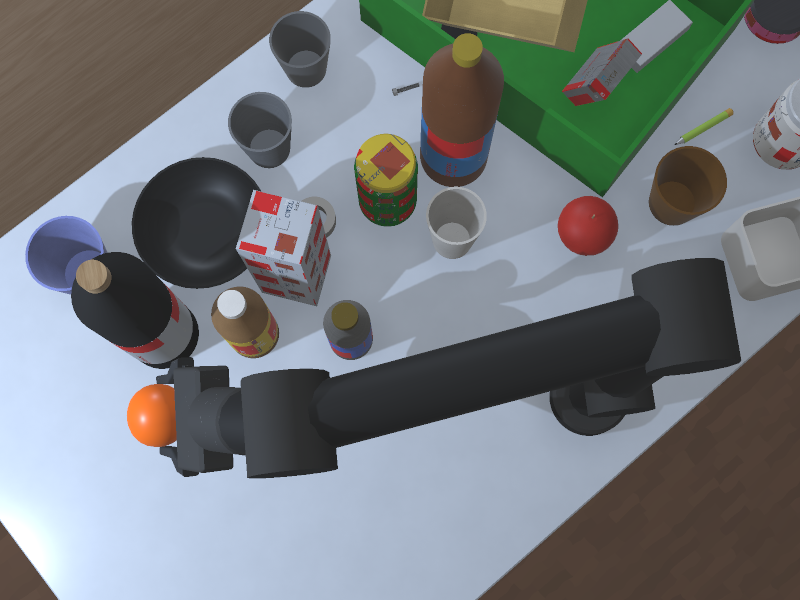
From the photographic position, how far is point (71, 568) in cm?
125.3

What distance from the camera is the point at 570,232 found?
128.1 cm

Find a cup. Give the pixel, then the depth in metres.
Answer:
[301, 47], 1.384 metres

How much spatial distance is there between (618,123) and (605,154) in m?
0.151

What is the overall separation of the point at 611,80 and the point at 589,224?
0.615 feet

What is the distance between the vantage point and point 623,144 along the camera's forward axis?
1362 millimetres

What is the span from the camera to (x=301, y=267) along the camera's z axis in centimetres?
112.5

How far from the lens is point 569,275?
4.356 ft

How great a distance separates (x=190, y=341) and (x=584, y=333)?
2.059 ft

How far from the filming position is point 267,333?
48.42 inches

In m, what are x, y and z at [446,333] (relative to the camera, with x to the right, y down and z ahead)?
(0.058, 0.042, 1.312)

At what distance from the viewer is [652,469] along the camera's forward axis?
203.0 cm

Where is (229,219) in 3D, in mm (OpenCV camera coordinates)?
(-218, -103, 1342)

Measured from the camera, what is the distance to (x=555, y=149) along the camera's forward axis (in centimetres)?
132.3

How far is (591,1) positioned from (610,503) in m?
1.010

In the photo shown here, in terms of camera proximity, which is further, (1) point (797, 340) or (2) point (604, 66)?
(1) point (797, 340)

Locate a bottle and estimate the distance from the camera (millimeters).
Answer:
(133, 309), 1064 millimeters

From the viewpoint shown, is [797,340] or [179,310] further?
[797,340]
